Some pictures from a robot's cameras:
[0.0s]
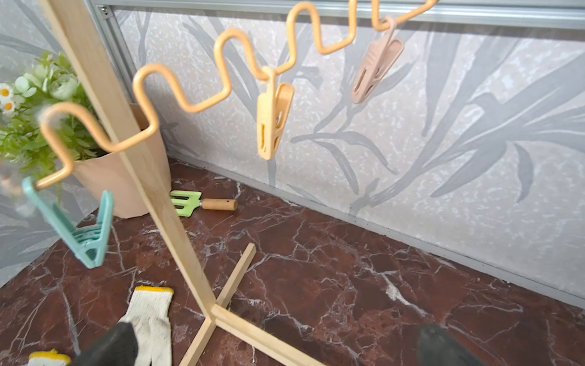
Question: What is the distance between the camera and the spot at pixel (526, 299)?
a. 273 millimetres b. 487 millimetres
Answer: b.

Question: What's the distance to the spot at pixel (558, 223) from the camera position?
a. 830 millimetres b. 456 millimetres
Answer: b.

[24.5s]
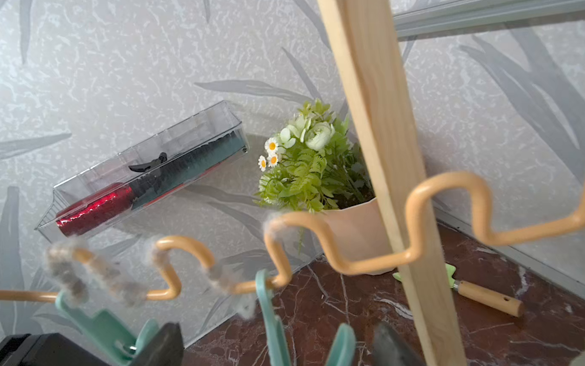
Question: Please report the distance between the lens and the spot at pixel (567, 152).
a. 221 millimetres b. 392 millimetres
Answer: b.

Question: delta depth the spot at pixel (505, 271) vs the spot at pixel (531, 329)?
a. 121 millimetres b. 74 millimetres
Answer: b.

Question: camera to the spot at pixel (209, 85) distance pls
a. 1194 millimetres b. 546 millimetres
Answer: b.

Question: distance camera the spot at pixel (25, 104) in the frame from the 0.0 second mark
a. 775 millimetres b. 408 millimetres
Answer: b.

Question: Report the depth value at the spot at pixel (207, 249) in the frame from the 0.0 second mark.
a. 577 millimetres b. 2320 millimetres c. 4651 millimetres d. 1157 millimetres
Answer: a.

